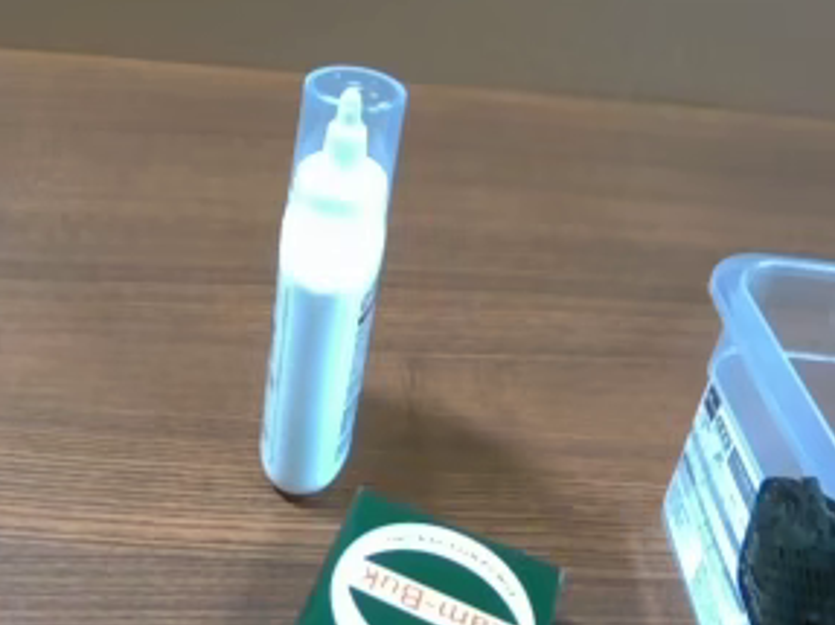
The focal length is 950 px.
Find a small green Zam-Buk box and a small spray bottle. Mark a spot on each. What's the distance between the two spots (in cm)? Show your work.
Small green Zam-Buk box: pixel (426, 620), depth ≈ 25.4 cm
Small spray bottle: pixel (356, 100), depth ≈ 27.1 cm
Offset in the image plane ≈ 14.3 cm
Depth offset = 27.1 - 25.4 = 1.7 cm
Distance = √(offset in the image plane² + depth offset²) = √(14.3² + 1.7²) = 14.4 cm
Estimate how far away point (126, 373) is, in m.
0.364
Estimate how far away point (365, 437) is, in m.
0.347
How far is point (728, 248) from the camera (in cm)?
49.2
